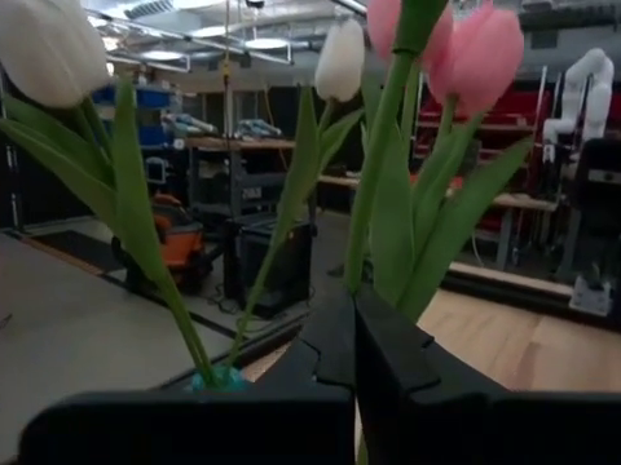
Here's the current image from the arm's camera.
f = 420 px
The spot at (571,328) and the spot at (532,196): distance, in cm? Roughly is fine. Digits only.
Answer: 223
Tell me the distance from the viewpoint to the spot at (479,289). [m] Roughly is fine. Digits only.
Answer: 0.71
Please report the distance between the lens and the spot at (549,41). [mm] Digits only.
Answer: 3816
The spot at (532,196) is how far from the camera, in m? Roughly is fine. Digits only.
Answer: 2.56
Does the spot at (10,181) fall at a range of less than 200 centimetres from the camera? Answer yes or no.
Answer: No
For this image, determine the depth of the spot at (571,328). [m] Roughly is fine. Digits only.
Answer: 0.60
